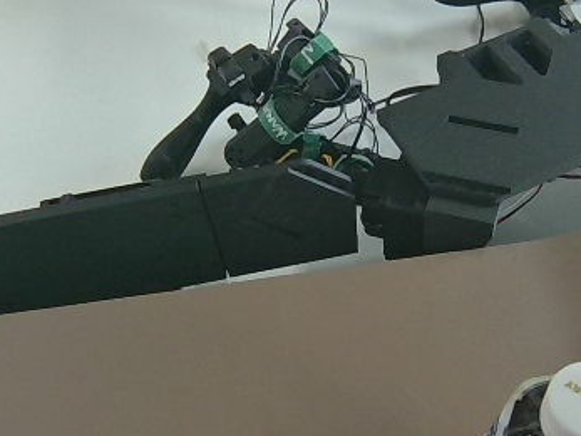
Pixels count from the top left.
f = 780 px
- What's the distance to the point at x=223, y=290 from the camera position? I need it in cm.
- approx. 53.7 centimetres
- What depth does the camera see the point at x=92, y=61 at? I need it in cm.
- approx. 84.7 centimetres
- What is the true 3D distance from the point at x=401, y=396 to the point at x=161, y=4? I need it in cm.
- approx. 57.8 centimetres
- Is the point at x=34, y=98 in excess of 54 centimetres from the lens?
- yes
